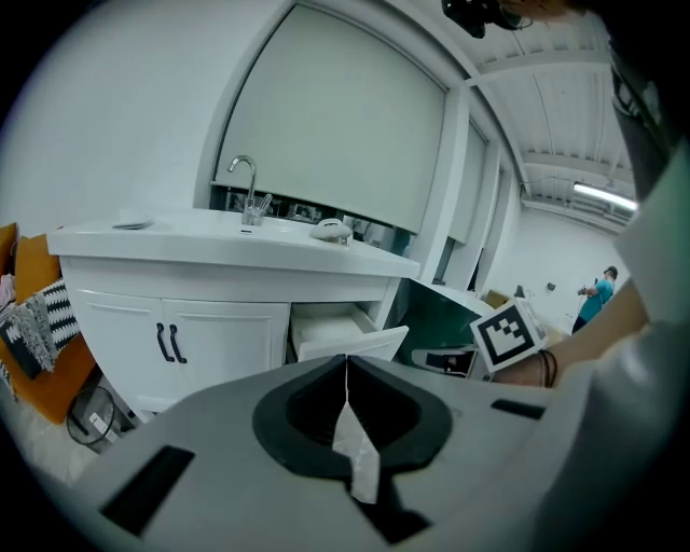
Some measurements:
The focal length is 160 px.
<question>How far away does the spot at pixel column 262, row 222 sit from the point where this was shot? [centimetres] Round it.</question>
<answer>66 centimetres</answer>
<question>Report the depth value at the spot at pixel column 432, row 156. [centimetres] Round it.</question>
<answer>118 centimetres</answer>
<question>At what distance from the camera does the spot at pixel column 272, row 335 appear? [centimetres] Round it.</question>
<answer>39 centimetres</answer>
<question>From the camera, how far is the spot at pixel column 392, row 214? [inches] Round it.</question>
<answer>48 inches</answer>
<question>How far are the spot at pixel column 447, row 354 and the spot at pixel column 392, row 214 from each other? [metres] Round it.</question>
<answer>1.21 metres</answer>
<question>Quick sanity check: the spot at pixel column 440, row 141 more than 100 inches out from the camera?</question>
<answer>No</answer>
